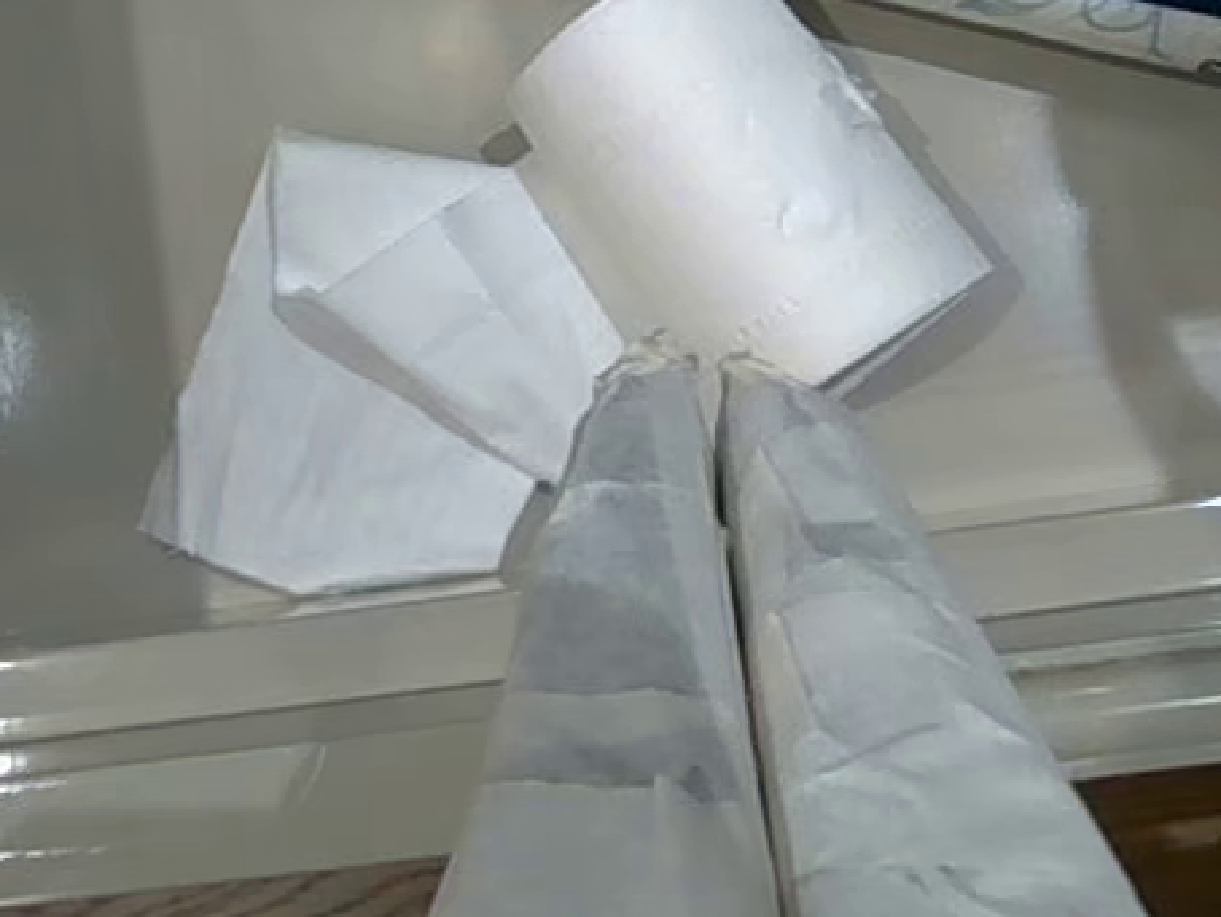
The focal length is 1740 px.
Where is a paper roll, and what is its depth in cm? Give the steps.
Position in the image: (767, 240)
Opposite edges: (590, 8), (857, 366)
Size in the image = √((857 − 590)² + (366 − 8)²) = 447 px
Physical size ≈ 10.1 cm
Depth = focal length × physical size ÷ size in the image = 1740 × 10.1 ÷ 447 = 39.3 cm
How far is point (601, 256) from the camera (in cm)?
41.8
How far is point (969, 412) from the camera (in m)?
0.438
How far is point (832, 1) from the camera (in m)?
0.441
